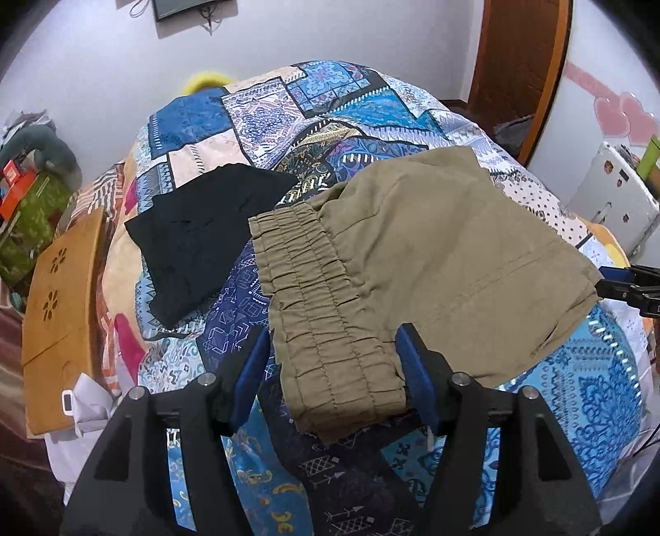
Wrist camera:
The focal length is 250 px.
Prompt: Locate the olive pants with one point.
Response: column 417, row 264

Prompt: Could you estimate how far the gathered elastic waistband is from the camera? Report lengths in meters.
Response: 0.13

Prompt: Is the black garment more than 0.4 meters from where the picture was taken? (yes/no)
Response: no

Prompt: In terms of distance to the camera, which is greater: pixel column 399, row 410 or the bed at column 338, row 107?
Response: bed at column 338, row 107

